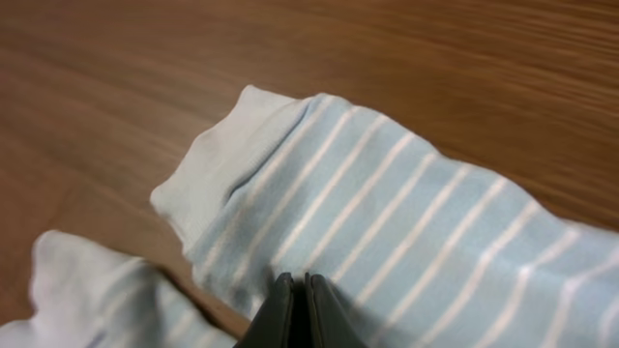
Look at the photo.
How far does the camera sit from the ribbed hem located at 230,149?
4.9 inches.

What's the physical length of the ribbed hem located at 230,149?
2.6 inches.

